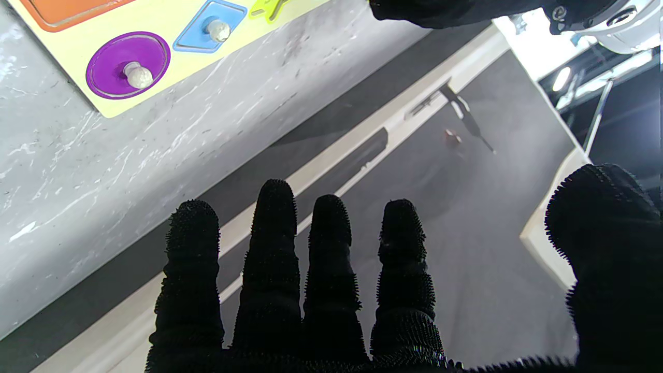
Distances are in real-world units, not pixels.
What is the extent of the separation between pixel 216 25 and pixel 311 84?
28.2 cm

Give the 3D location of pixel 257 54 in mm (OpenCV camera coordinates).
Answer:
(-65, -126, 261)

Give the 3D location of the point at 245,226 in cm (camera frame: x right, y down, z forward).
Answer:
(-14.8, 6.5, 51.1)

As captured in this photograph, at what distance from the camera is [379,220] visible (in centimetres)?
62.9

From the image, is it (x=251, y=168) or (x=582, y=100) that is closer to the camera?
(x=251, y=168)

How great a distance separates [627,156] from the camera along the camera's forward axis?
2852mm

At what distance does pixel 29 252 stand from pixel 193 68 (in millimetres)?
222

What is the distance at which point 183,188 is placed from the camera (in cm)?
40.7

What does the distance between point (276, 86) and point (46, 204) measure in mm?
253

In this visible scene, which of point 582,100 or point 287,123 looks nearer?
point 287,123

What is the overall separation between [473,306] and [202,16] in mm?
759

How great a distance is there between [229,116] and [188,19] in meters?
0.17

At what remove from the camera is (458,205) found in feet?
2.39

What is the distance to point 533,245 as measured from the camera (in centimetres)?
80.0

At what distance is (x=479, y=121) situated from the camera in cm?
83.0

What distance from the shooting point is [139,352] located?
0.39m

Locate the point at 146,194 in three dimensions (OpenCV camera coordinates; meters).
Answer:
(-0.212, 0.005, 0.330)

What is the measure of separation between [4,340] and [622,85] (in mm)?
4565

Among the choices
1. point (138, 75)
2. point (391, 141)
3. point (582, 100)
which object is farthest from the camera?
point (582, 100)

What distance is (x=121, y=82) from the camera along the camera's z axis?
6.51 inches

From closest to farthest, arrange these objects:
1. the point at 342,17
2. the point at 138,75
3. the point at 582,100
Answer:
the point at 138,75 → the point at 342,17 → the point at 582,100

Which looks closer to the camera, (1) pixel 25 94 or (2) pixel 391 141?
(1) pixel 25 94

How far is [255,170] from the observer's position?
539 mm
